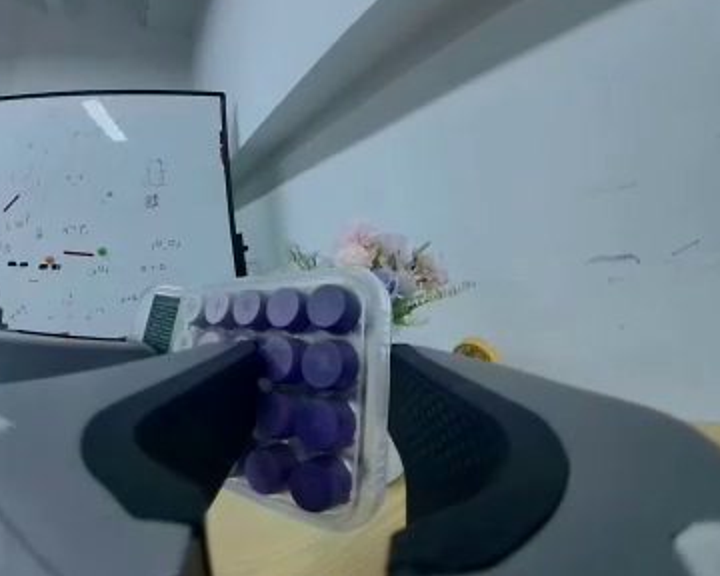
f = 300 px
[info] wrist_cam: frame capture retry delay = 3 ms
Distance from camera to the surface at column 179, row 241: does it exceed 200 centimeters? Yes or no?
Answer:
no
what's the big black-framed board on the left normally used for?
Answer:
it's normally used for writing and drawing on with markers.
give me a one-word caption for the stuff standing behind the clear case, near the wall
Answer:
flowers
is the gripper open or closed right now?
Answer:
it's partly open, with a gap between the two fingers.
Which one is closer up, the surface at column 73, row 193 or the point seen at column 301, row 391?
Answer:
the point seen at column 301, row 391
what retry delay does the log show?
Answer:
the log shows a retry delay of 3 ms.
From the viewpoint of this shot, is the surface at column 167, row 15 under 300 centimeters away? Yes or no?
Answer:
yes
